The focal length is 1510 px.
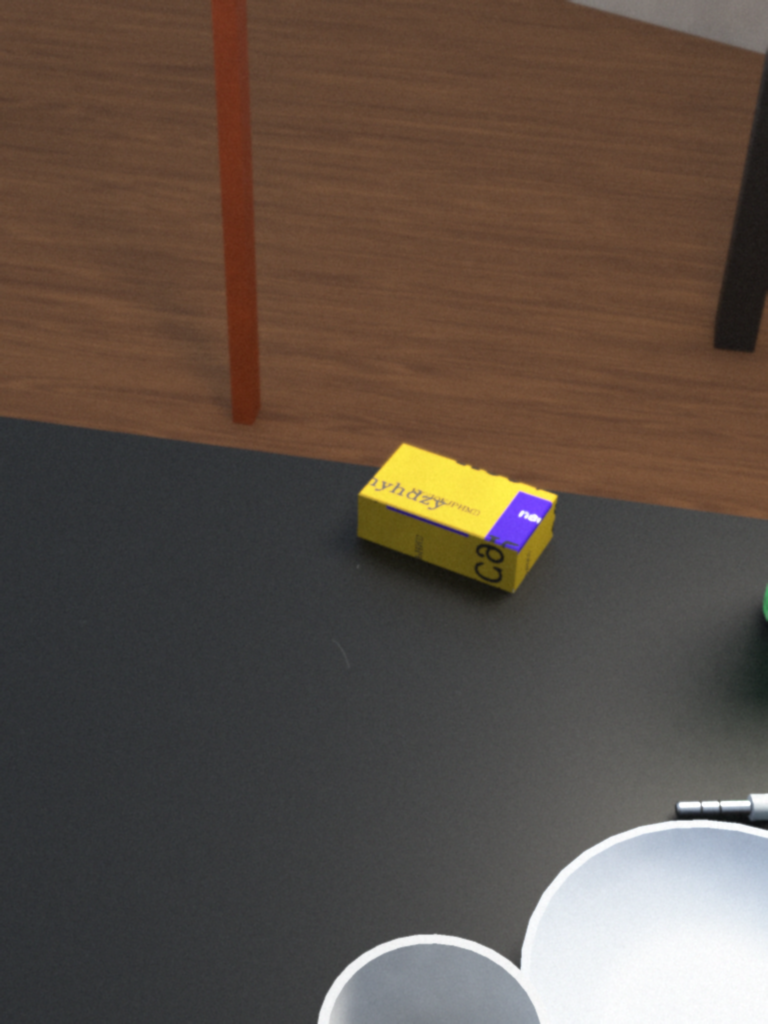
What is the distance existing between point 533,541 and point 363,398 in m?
1.723

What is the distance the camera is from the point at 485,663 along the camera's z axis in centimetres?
66.8

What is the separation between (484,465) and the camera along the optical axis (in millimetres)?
2287

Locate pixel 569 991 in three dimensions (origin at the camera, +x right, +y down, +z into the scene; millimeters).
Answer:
(65, 168, 529)

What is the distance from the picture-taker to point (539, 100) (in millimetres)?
3284

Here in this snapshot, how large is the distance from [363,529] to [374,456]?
1.574 m

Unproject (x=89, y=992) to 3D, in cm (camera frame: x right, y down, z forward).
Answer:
(-10.5, 17.1, 53.8)

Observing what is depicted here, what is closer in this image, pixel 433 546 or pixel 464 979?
pixel 464 979

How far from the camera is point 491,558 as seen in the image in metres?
0.696

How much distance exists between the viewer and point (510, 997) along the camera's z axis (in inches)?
17.86

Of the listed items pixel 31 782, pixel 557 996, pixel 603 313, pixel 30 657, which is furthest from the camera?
pixel 603 313

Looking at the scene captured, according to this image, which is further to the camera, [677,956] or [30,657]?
[30,657]

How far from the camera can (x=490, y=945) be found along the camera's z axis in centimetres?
55.6

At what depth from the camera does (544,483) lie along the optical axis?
225.7cm

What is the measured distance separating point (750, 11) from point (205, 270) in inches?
61.65

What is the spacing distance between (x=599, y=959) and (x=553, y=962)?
0.075 ft

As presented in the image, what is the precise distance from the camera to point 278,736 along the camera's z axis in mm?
632

